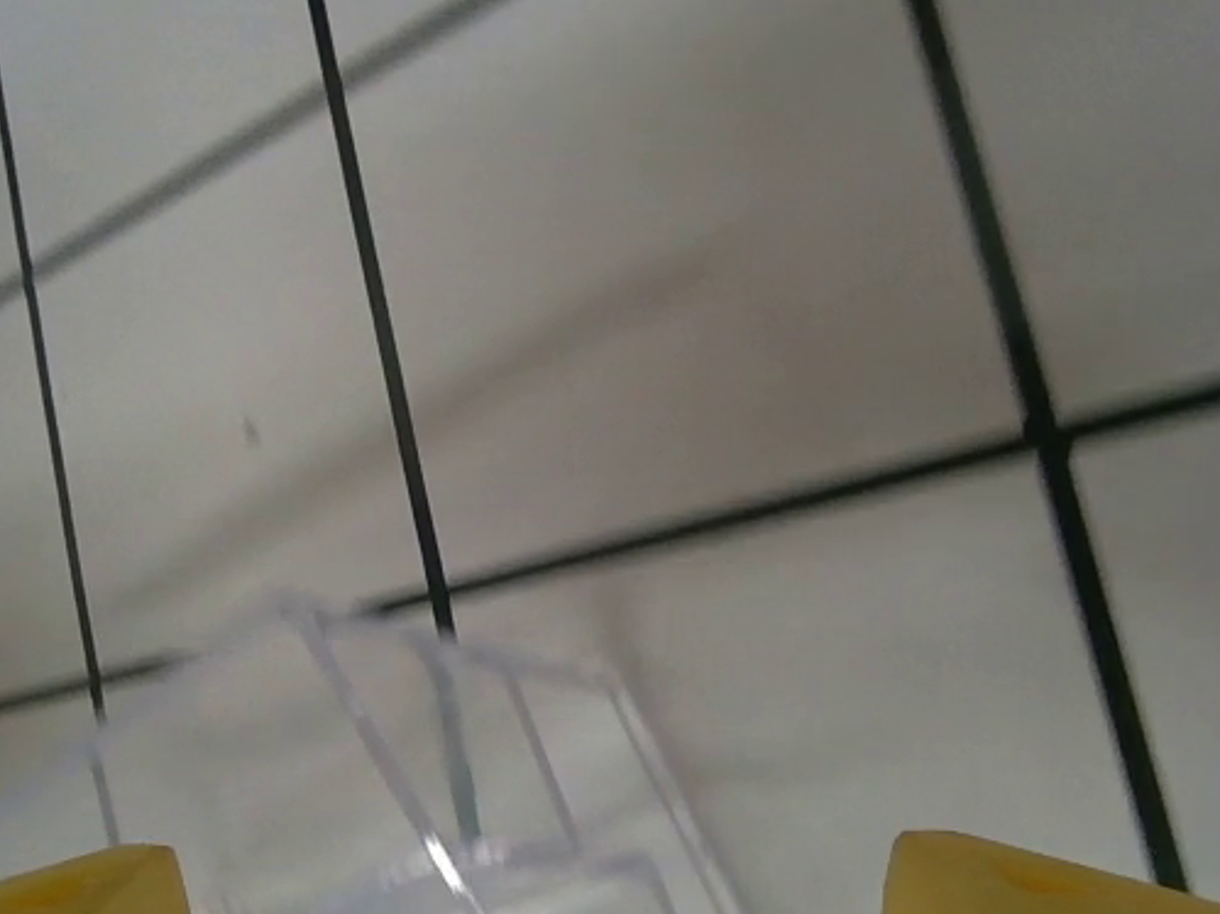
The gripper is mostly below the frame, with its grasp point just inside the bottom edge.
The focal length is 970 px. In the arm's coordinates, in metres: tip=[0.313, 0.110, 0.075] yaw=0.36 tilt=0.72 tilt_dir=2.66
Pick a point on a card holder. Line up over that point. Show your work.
Card holder: at (441, 856)
Going straight down, the gripper lands at: (739, 772)
Gap right in the image ≈ -0.056 m
Gap up in the image ≈ -0.019 m
Image right, in the arm's axes = (cos(yaw), sin(yaw)) = (cos(0.36), sin(0.36)) = (0.936, 0.352)
Image up, in the arm's axes = (-sin(yaw), cos(yaw)) = (-0.352, 0.936)
Move = gap right * image right + gap up * image up = -0.056 * (0.936, 0.352) + (-0.019) * (-0.352, 0.936) = (-0.046, -0.037) m
Goal = tip + move = (0.313, 0.110) + (-0.046, -0.037) = (0.267, 0.073) m
Distance to move = sqrt((-0.046)^2 + (-0.037)^2) = 0.059 m
Lined up before the move (within 0.02 m)? 0.059 >= 0.02, so no
